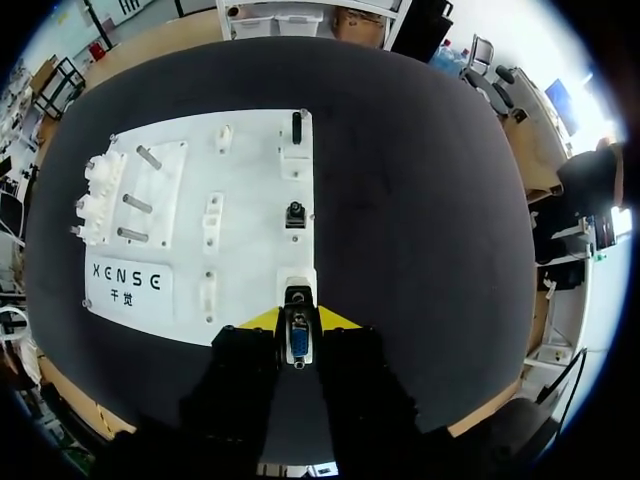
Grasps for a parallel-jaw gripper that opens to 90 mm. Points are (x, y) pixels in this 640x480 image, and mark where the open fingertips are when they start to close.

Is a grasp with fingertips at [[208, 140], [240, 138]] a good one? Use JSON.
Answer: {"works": true}

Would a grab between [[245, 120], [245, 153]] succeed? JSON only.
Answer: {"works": false, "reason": "misses"}

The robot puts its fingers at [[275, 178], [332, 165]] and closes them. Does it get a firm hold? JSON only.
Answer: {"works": false, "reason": "slips"}

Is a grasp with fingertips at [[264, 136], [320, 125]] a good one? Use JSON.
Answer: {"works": true}

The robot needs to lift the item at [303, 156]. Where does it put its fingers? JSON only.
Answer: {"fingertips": [[275, 143], [318, 136]]}

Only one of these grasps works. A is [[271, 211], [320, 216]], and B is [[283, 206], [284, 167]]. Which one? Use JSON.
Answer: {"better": "A", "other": "finger_hits_object"}

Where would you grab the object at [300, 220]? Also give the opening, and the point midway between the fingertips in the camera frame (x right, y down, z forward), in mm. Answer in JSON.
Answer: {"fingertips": [[273, 219], [316, 220]], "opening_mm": 38, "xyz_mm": [-12, -12, 186]}

